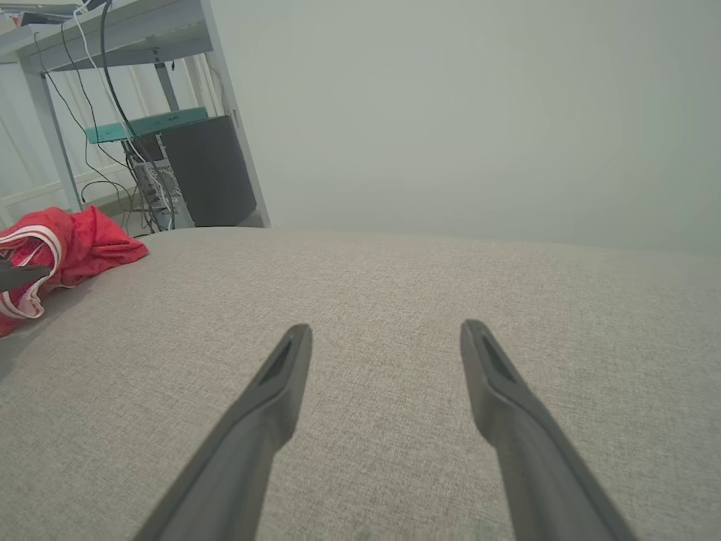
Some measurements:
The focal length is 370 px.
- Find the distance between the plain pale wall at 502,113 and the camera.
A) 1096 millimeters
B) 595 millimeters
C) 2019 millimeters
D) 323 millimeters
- B
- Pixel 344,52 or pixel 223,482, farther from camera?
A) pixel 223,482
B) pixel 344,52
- B
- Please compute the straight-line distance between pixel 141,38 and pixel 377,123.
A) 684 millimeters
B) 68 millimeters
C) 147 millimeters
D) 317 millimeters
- A
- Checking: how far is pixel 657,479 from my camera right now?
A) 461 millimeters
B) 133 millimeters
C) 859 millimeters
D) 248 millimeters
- B
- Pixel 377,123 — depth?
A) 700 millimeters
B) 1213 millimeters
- A
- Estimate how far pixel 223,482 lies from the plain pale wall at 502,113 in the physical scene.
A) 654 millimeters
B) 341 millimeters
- A
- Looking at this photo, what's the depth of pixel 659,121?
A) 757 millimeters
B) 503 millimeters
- B
